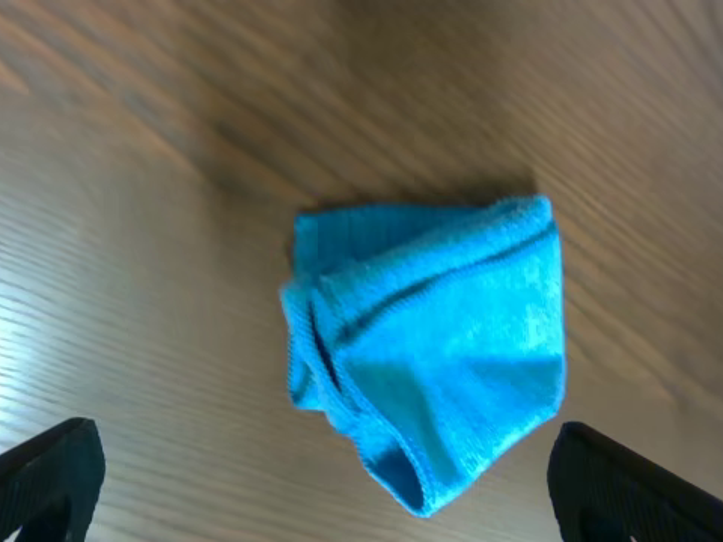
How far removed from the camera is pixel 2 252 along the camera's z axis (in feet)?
0.604

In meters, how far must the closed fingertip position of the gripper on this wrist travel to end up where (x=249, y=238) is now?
0.146

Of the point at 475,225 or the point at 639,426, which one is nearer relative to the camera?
the point at 475,225

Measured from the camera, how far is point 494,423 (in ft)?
0.751

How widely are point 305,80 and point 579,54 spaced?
163 mm

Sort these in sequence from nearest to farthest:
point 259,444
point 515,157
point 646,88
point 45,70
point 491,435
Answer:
1. point 45,70
2. point 491,435
3. point 259,444
4. point 515,157
5. point 646,88

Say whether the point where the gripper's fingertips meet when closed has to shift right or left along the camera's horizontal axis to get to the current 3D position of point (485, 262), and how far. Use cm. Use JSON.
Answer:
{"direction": "right", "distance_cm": 6.5}

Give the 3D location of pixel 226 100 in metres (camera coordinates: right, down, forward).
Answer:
(-0.059, -0.075, 0.210)

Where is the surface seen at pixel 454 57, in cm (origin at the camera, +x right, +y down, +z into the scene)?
(4.6, -10.8, 25.1)

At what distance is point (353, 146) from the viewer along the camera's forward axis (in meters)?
0.238

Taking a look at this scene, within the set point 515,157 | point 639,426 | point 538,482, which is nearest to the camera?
point 515,157

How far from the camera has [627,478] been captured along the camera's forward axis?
0.075m

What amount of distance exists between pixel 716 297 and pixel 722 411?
0.323ft

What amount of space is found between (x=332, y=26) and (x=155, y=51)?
0.079 meters

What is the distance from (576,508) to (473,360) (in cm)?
15.1

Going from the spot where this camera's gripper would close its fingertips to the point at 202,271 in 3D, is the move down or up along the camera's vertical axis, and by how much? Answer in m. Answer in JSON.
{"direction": "up", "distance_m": 0.034}

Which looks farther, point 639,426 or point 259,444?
point 639,426

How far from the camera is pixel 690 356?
1.222ft

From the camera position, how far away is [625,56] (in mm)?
296

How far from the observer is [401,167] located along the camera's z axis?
0.250m

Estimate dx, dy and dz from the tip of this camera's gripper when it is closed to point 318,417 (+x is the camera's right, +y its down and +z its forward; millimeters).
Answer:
(-14, 44, 162)

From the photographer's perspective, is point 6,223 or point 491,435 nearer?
point 6,223

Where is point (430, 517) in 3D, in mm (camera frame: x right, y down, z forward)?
(41, 151, 302)

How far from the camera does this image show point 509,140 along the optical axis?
0.274 meters

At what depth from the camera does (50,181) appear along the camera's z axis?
18.7cm

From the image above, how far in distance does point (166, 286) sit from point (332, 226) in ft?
0.270

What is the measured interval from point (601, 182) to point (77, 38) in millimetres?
287
